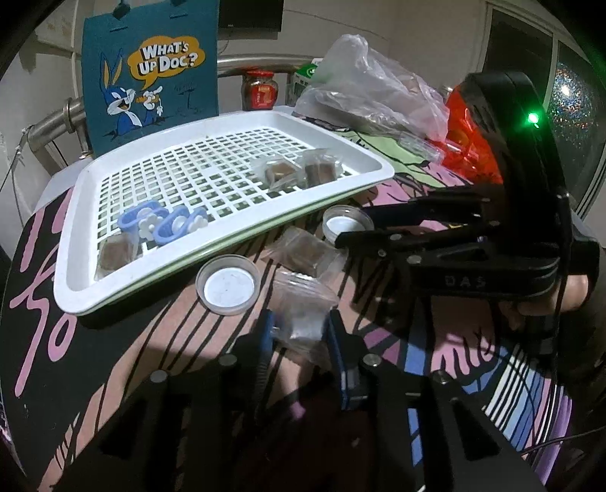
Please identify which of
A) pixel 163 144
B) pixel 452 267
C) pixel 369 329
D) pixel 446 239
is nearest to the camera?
pixel 452 267

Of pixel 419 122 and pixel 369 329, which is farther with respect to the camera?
pixel 419 122

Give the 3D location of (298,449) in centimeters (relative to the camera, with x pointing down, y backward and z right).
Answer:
(9.7, -8.6, -0.1)

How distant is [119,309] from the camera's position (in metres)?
0.12

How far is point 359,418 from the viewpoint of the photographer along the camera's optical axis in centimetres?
9.9

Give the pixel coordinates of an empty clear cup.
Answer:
[228,284]

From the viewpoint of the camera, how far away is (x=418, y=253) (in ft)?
0.35

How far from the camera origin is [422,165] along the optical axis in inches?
12.77

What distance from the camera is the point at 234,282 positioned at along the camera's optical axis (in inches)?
5.80

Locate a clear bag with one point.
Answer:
[301, 307]

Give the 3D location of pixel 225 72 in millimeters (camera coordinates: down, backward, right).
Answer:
(-429, -396, -174)

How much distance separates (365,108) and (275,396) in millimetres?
468

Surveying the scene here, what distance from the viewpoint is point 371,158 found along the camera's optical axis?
0.23 m

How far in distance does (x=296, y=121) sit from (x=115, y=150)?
0.27 meters

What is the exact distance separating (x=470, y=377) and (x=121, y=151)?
1.444ft

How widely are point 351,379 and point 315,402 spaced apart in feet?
0.16

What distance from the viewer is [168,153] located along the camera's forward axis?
0.26 metres

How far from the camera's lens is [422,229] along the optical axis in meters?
0.21

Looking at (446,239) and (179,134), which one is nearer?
(446,239)
